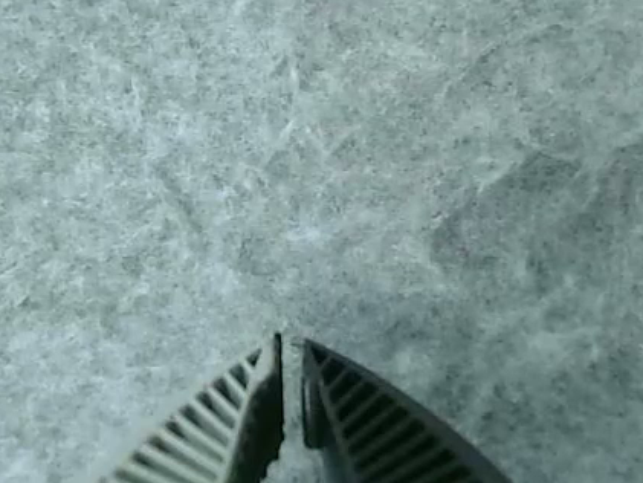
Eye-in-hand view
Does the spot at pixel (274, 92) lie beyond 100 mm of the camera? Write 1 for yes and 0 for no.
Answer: 1
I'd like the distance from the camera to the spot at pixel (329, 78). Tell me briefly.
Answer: Roughly 174 mm.
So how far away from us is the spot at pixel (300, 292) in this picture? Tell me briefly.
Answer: I'd estimate 157 mm.
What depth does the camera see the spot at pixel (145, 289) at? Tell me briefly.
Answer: Somewhere near 161 mm.
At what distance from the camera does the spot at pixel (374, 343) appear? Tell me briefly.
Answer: 151 mm or so.
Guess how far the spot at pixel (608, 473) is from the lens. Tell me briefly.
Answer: Roughly 138 mm.
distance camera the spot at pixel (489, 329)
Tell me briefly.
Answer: The camera is 150 mm from the spot at pixel (489, 329).
